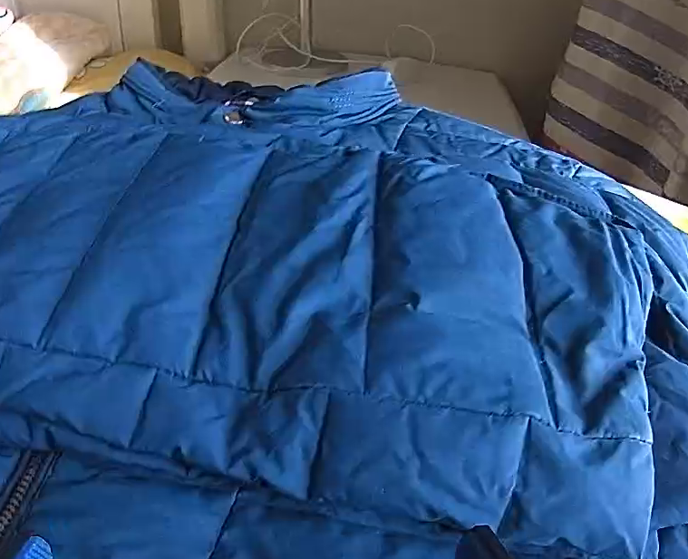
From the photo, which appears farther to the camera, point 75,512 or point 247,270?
point 247,270

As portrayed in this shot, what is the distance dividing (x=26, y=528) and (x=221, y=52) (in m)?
1.044

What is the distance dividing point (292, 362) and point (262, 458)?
0.028 m

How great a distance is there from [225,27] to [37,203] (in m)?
0.934

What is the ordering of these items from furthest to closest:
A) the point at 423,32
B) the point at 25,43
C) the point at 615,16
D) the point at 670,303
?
the point at 423,32 > the point at 25,43 > the point at 615,16 > the point at 670,303

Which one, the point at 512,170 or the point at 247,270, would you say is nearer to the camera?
the point at 247,270

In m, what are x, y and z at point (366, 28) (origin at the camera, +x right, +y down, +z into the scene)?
(0.057, -0.482, 0.995)

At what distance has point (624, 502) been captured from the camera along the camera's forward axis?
0.414ft

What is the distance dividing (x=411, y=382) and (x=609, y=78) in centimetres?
72.2

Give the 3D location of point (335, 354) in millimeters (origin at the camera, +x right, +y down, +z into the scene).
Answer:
(-2, 20, 150)

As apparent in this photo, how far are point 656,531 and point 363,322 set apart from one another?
0.362 feet

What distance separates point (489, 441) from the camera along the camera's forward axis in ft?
0.440

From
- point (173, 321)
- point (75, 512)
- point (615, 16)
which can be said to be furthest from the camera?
point (615, 16)

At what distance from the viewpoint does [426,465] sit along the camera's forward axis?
133mm

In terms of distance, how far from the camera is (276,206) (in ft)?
0.642

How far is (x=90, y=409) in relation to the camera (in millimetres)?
143

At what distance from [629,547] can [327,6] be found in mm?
1042

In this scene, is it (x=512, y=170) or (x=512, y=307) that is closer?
(x=512, y=307)

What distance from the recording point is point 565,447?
134mm

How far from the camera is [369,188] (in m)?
0.205

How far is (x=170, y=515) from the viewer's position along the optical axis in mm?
132

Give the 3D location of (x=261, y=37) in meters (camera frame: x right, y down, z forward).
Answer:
(-0.141, -0.475, 1.006)

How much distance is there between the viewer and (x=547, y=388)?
5.67 inches
